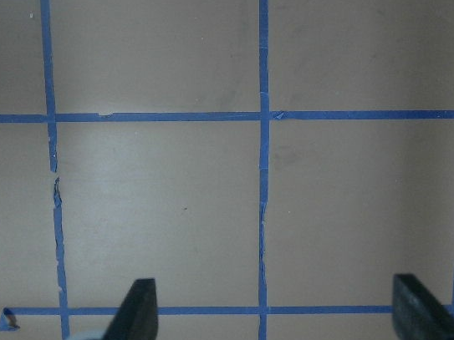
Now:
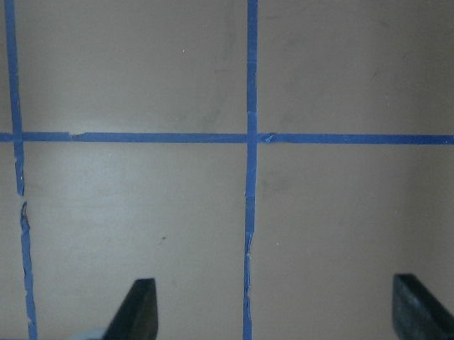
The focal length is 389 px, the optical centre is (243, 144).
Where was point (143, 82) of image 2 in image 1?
[166, 66]
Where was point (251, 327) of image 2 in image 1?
[265, 291]
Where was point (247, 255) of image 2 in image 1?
[262, 223]
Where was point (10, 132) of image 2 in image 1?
[44, 114]
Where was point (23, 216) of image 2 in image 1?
[56, 191]
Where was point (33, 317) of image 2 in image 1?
[63, 286]
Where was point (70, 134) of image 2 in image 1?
[99, 115]
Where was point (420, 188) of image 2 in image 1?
[416, 159]
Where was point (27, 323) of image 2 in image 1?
[58, 291]
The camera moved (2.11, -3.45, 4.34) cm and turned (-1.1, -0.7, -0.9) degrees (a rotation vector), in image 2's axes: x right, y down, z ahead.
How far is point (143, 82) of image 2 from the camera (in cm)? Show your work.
Same point in image 1: (166, 66)
Lens distortion: small
Corrected for the turn = (166, 66) rotated by (1.1, 0.7, 0.9) degrees = (172, 57)
Parallax in x = 172 - 143 = 29 px
Pixels from centre = 172 - 243 = -71 px
Depth = (focal length × move right - pixels from centre × move ahead) / parallax = (389 × 2.11 - (-71) × 4.34) / 29 = (820.79 - (-308.14)) / 29 = 1128.93 / 29 = 38.9 cm
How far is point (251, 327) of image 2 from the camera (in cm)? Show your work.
Same point in image 1: (265, 291)
Lens distortion: small
Corrected for the turn = (265, 291) rotated by (1.1, 0.7, 0.9) degrees = (267, 283)
Parallax in y = 283 - 327 = -44 px
Pixels from centre = 283 - 144 = 139 px
Depth = (focal length × move down - pixels from centre × move ahead) / parallax = (389 × (-3.45) - 139 × 4.34) / (-44) = (-1342.05 - 603.26) / (-44) = -1945.31 / (-44) = 44.2 cm
